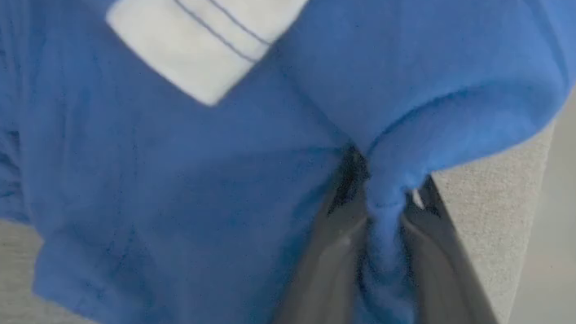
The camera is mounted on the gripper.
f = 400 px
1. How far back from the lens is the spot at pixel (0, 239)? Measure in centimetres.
15.8 centimetres.
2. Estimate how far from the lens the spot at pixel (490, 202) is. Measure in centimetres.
Estimated at 21.5 centimetres.
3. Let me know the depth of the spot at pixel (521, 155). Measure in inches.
8.5 inches or so.
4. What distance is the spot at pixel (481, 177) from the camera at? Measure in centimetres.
Roughly 21.0 centimetres from the viewpoint.
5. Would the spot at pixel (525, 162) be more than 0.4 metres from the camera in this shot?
No.
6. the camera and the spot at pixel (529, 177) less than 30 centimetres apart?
Yes.
